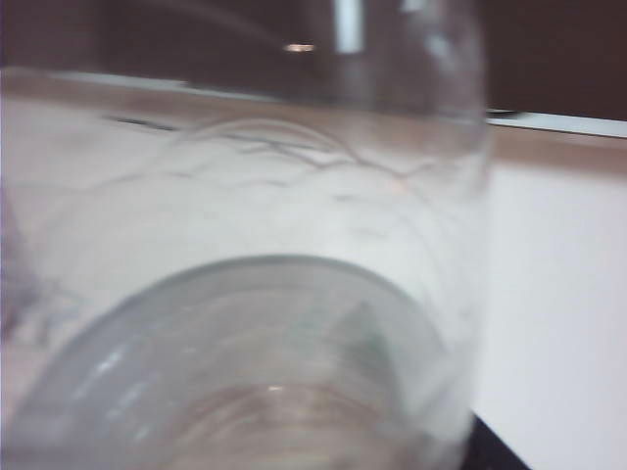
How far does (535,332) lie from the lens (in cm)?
24.5

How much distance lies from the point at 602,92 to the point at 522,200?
165 millimetres

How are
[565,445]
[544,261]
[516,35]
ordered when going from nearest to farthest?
[565,445]
[544,261]
[516,35]

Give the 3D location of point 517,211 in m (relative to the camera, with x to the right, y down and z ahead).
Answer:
(0.156, -0.017, 0.352)

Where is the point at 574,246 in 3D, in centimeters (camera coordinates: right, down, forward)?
(17.7, 0.9, 31.0)

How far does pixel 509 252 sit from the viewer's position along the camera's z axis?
0.309 meters

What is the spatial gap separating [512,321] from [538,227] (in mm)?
111

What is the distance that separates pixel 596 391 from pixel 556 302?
0.208 ft

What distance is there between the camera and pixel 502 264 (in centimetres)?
29.7

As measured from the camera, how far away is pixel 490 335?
0.245 metres

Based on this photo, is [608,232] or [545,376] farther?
[608,232]

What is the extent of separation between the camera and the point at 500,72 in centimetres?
46.8

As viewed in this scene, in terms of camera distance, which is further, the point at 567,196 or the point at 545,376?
the point at 567,196

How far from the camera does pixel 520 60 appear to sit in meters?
0.452

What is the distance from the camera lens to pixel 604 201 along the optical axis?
36.0 centimetres

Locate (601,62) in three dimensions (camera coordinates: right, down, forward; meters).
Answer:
(0.265, -0.161, 0.420)

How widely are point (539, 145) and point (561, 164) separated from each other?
0.049 metres

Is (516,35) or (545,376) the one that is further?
(516,35)

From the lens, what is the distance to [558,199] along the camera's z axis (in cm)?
36.7

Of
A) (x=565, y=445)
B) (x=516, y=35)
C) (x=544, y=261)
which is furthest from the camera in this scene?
(x=516, y=35)

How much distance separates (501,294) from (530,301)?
16 millimetres

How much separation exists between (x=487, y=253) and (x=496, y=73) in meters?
0.252

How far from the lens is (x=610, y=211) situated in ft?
1.135
